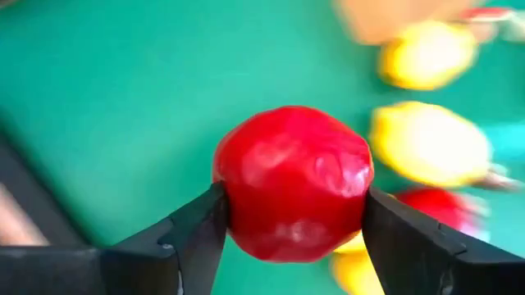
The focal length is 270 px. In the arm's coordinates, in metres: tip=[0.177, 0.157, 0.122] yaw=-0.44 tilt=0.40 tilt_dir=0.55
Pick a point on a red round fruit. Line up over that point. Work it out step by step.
Red round fruit: at (293, 182)
Where the gripper would land: (289, 196)
Gap right in the picture ≈ -0.006 m
Gap up in the picture ≈ 0.010 m
Picture right, in the arm's axes = (cos(yaw), sin(yaw)) = (cos(-0.44), sin(-0.44)) = (0.905, -0.426)
Picture up, in the arm's axes = (-sin(yaw), cos(yaw)) = (0.426, 0.905)
Move = gap right × picture right + gap up × picture up = -0.006 × (0.905, -0.426) + 0.010 × (0.426, 0.905) = (-0.001, 0.012) m
Target = tip + move = (0.177, 0.157) + (-0.001, 0.012) = (0.176, 0.169) m
Distance to move = √((-0.001)² + 0.012²) = 0.012 m
Lined up to begin with (within 0.02 m)? 0.012 < 0.02, so yes
